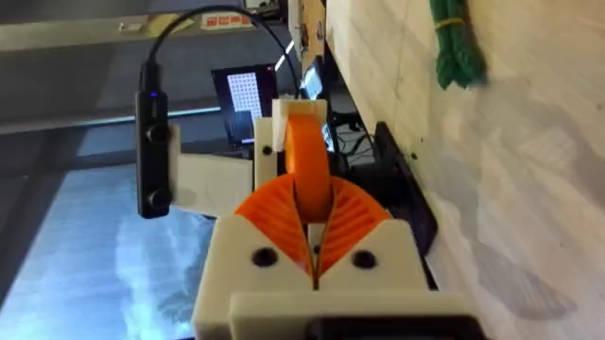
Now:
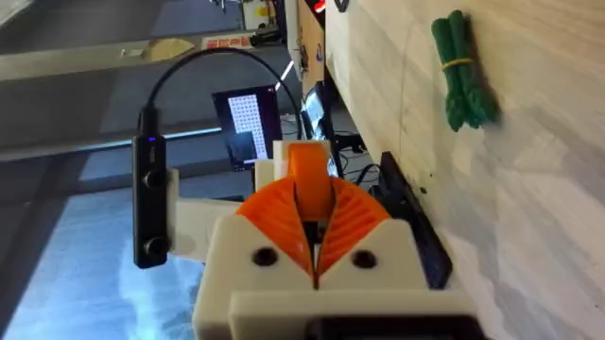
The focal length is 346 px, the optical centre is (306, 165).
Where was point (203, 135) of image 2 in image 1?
[202, 114]
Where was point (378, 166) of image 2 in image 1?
[373, 136]
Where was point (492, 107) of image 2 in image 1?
[480, 65]
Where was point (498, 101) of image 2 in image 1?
[486, 60]
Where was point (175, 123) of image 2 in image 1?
[174, 100]
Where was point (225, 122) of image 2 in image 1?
[224, 101]
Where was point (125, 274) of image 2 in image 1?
[121, 249]
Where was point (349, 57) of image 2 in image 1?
[348, 29]
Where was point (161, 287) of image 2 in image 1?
[157, 263]
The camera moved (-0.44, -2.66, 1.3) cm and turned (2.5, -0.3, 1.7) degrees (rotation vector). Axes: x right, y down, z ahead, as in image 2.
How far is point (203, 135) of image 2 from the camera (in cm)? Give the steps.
In image 1: (202, 114)
Lens distortion: small
Without the rotation = (202, 114) rotated by (-2.5, 0.3, -1.7) degrees = (203, 132)
Parallax in y = 132 − 135 = -3 px, too small to triangulate
Estimated depth ≈ 330.1 cm
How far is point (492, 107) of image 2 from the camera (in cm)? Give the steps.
In image 1: (480, 65)
Lens distortion: small
Without the rotation = (480, 65) rotated by (-2.5, 0.3, -1.7) degrees = (477, 76)
Parallax in y = 76 − 107 = -31 px
Pixels from centre = 76 − 165 = -89 px
Depth = (focal length × move down − pixels from centre × move ahead) / parallax = (346 × (-2.66) − (-89) × 1.3) / (-31) = (-920.36 − (-115.7)) / (-31) = -804.66 / (-31) = 26.0 cm
